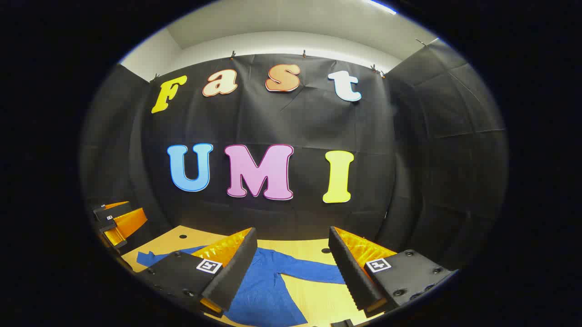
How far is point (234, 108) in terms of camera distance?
0.705 m

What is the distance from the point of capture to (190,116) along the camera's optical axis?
676 millimetres

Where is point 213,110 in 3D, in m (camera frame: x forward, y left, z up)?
(0.692, 0.450, 0.367)

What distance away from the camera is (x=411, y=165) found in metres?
0.672

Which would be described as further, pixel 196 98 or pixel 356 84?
pixel 356 84

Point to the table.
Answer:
[313, 295]

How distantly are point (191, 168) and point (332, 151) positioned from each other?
0.810 meters

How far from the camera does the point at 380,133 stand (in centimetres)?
78.7

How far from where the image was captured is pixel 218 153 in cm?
71.9

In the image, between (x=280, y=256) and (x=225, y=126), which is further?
(x=225, y=126)

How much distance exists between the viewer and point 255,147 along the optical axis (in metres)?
0.724

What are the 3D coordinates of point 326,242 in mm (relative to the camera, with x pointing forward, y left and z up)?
(772, -212, -528)

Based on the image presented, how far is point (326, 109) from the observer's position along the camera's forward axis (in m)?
0.746

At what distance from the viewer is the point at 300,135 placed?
738 millimetres

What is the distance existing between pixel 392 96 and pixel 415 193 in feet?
2.621

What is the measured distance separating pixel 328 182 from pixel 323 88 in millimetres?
623

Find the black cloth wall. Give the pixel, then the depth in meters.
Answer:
[291, 118], 0.732 meters

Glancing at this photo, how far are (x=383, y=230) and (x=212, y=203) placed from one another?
1120mm

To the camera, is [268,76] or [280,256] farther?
[268,76]
